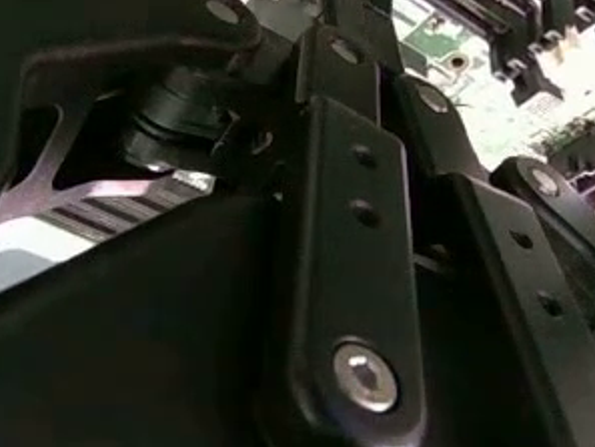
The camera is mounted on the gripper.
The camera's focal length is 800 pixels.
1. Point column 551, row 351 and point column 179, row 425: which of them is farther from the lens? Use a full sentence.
Of point column 551, row 351 and point column 179, row 425, the one sitting further away is point column 551, row 351.
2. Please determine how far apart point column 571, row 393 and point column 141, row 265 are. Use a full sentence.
The vector from point column 571, row 393 to point column 141, row 265 has a length of 4.6 cm.
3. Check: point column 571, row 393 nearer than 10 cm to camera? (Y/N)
Y.
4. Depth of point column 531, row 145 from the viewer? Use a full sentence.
Point column 531, row 145 has a depth from the camera of 19.0 cm.
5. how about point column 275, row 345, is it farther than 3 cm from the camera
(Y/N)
Y.
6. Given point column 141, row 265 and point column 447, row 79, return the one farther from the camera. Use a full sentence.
Ranking point column 141, row 265 and point column 447, row 79 by depth, the farther comes out as point column 447, row 79.
